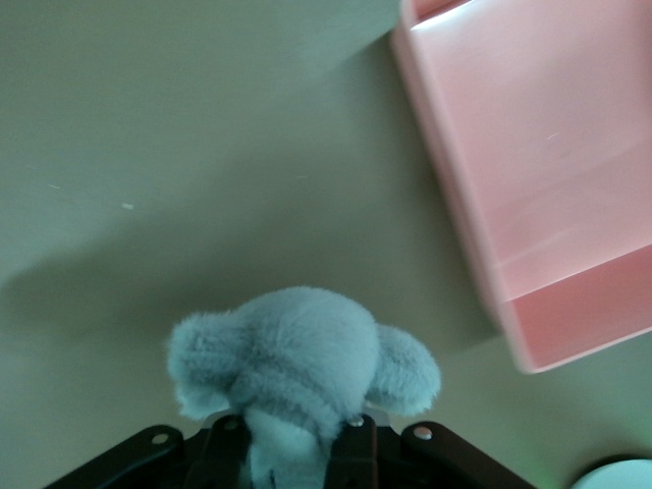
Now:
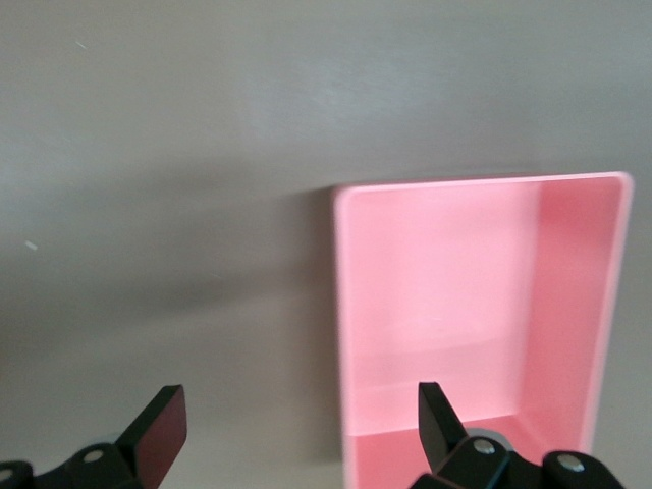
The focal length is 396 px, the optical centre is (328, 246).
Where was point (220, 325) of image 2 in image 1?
[322, 227]
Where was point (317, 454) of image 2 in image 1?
[465, 335]
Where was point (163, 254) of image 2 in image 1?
[243, 171]
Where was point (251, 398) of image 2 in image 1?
[378, 294]
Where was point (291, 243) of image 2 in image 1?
[365, 113]
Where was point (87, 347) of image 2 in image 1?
[209, 289]
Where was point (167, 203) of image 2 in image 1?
[228, 116]
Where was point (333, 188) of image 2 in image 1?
[391, 33]
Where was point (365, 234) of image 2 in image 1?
[440, 73]
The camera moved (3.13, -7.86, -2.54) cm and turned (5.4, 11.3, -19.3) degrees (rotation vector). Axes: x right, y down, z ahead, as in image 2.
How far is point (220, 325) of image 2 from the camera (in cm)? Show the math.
Match in image 1: (322, 227)
Lens distortion: small
Without the rotation = (322, 227) rotated by (-5.4, -11.3, 19.3) degrees = (245, 250)
Parallax in y = 250 - 325 = -75 px
Pixels from centre = 250 - 246 = 4 px
Depth = (focal length · move down - pixels from centre · move ahead) / parallax = (396 · (-7.86) - 4 · (-2.54)) / (-75) = (-3112.56 - (-10.16)) / (-75) = -3102.4 / (-75) = 41.4 cm
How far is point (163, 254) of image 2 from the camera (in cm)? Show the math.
Match in image 1: (243, 171)
Lens distortion: small
Without the rotation = (243, 171) rotated by (-5.4, -11.3, 19.3) degrees = (186, 167)
Parallax in y = 167 - 254 = -87 px
Pixels from centre = 167 - 246 = -79 px
Depth = (focal length · move down - pixels from centre · move ahead) / parallax = (396 · (-7.86) - (-79) · (-2.54)) / (-87) = (-3112.56 - 200.66) / (-87) = -3313.22 / (-87) = 38.1 cm
